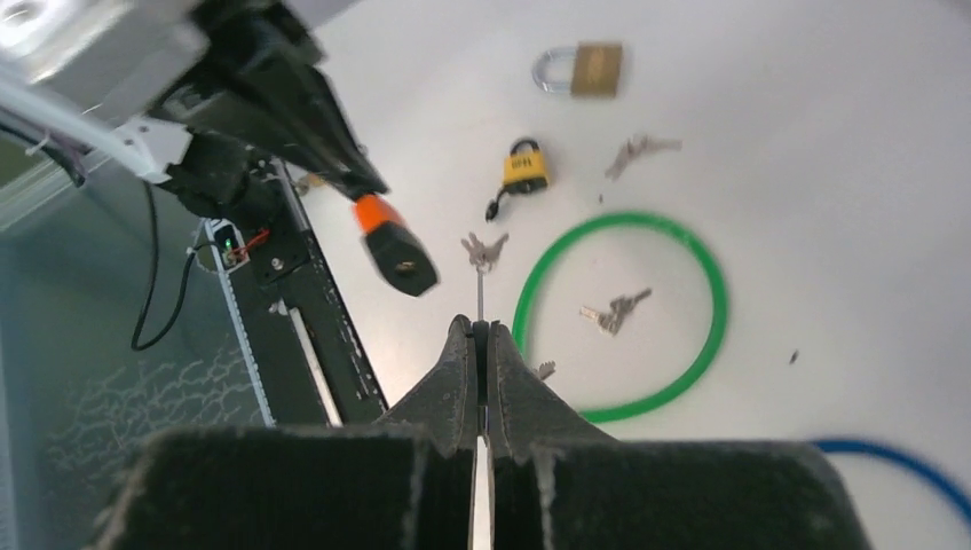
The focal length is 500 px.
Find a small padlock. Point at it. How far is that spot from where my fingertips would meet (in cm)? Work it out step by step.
Where the fingertips would meet: pixel (484, 331), depth ≈ 14.9 cm
Small padlock: pixel (598, 57), depth ≈ 56.3 cm
Forward = object depth - fingertip depth = 56.3 - 14.9 = 41.4 cm
Right of the fingertips ≈ 12.6 cm
Down from the fingertips ≈ -26.5 cm
Total distance = √(forward² + right² + down²) = √(41.4² + 12.6² + (-26.5)²) = 50.7 cm
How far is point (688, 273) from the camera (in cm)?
47.6
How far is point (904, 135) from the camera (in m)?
0.467
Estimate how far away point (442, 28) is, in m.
0.660
